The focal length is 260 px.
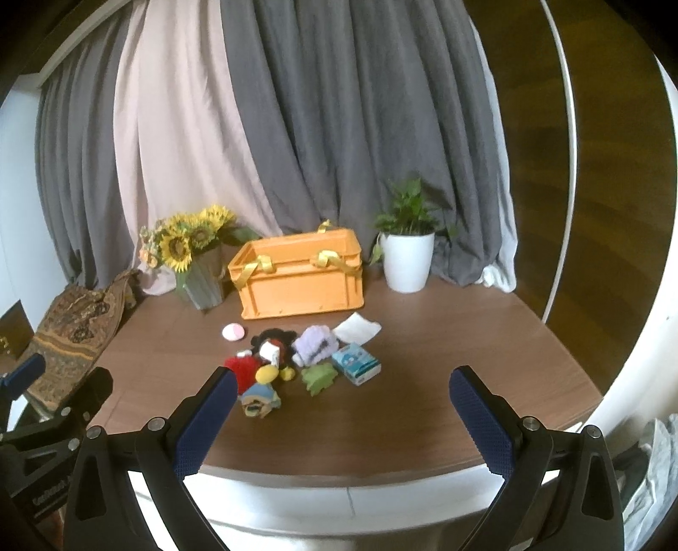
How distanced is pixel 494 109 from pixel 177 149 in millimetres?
869

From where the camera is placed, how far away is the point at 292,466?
280 mm

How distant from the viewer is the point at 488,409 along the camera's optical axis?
7.1 centimetres

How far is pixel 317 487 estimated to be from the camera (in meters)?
0.270

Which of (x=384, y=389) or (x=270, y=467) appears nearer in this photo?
(x=270, y=467)

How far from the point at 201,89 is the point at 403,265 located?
0.724 metres

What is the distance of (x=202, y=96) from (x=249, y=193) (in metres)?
0.332

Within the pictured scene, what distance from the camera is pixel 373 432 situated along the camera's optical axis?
321 millimetres

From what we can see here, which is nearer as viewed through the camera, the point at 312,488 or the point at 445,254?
the point at 312,488

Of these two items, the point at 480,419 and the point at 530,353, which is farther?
the point at 530,353

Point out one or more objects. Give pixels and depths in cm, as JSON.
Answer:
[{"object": "red toy", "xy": [240, 369], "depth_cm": 36.8}, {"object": "tissue pack", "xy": [356, 363], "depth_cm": 40.7}, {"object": "white cloth", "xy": [357, 329], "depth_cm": 52.2}]

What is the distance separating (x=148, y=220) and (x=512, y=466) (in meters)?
0.990

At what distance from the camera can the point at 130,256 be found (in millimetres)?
736

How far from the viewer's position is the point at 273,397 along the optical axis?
346mm

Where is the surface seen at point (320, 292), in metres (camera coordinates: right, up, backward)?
(-0.050, -0.001, -0.574)

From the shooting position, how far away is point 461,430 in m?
0.302

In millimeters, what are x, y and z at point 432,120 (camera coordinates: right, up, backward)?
(216, 416, -507)

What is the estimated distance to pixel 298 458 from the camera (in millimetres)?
292
